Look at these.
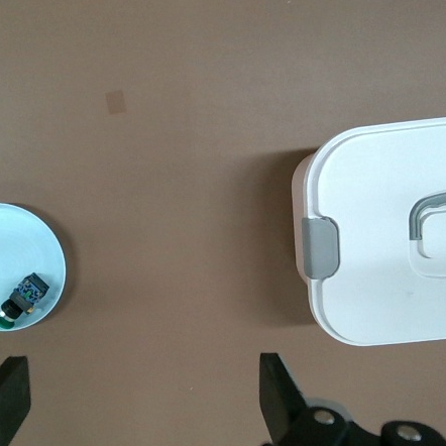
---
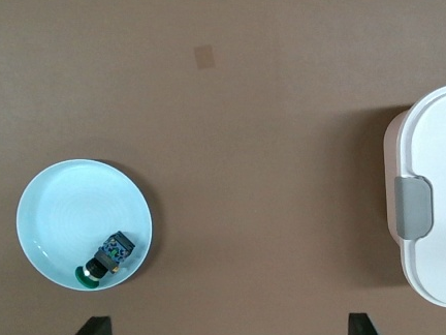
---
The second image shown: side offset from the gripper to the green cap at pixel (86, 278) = 22.5 cm left
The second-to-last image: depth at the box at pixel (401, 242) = 40.2 cm
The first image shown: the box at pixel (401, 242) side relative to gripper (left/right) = right
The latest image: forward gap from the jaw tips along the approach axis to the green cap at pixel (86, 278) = 37.0 cm
